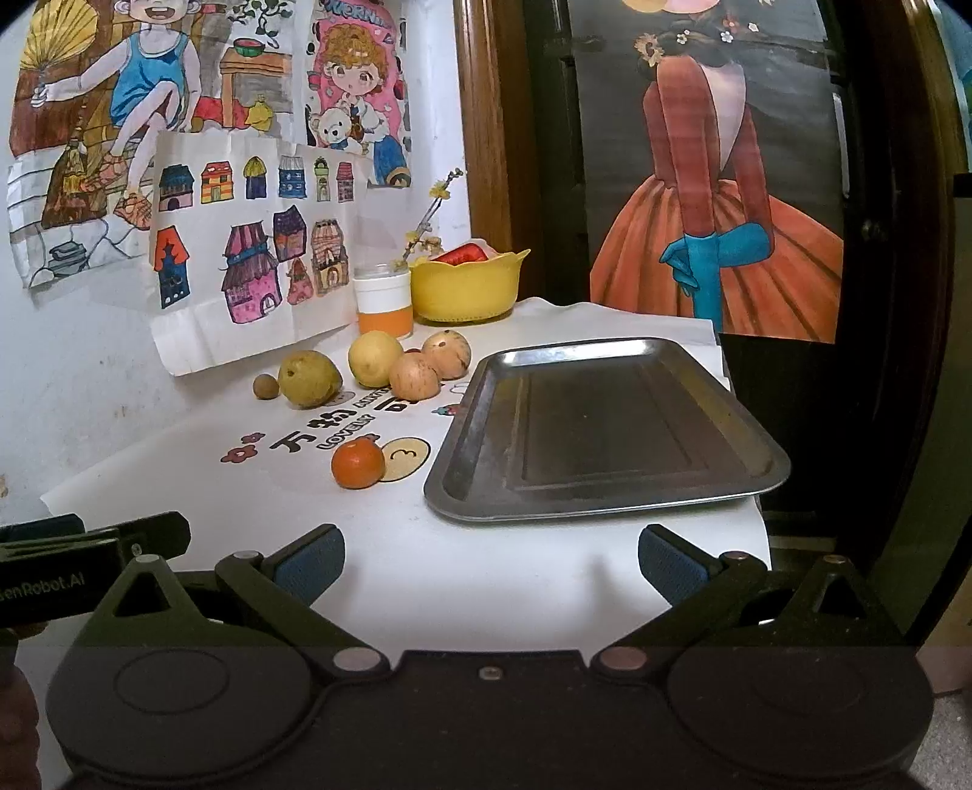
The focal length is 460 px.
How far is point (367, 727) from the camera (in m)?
0.042
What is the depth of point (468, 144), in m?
0.731
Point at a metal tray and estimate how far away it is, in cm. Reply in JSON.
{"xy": [599, 426], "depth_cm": 32.2}
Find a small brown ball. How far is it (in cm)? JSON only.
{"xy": [265, 385], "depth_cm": 43.0}
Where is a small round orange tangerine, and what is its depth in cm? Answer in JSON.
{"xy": [356, 462], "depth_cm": 26.3}
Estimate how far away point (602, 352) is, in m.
0.469
